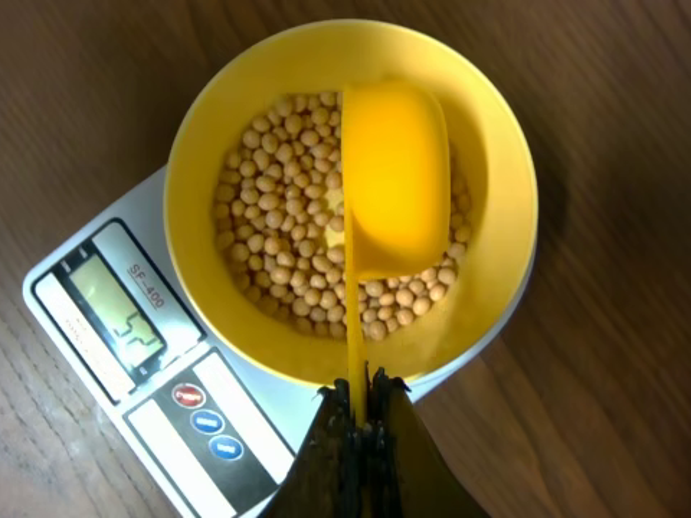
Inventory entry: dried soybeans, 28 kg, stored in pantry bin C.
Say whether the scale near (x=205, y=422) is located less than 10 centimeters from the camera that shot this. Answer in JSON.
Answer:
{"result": false}
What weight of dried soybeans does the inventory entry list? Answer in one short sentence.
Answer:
The entry lists 28 kg of dried soybeans.
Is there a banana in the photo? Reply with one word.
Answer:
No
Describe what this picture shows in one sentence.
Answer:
A yellow scoop held by a dark gripper reaches into a yellow bowl of round tan beans that sits on a digital kitchen scale.
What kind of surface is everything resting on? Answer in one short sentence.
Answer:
Everything rests on a brown wood-grain surface.
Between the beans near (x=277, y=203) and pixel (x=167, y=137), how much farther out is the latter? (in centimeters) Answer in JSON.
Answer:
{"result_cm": 5.5}
